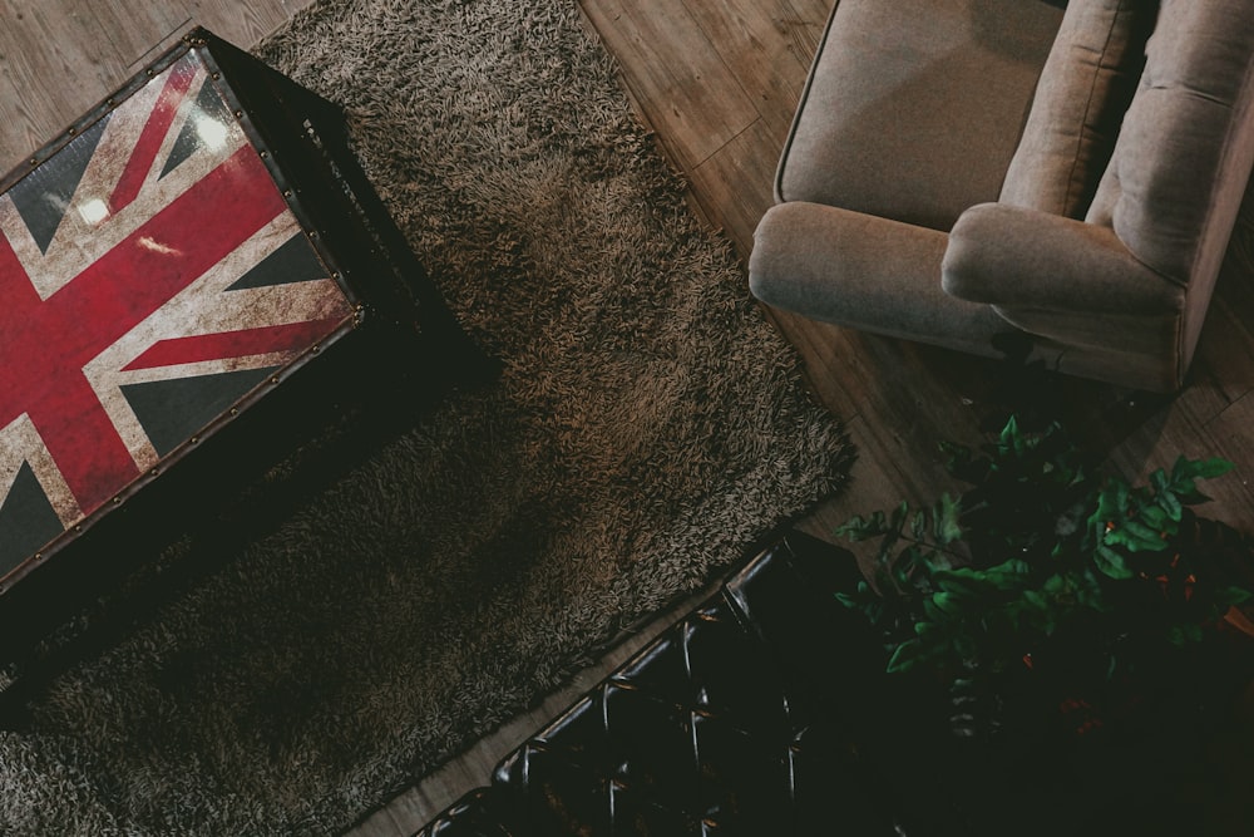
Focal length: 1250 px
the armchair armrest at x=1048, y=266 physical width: 0.6ft
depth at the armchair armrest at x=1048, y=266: 7.3ft
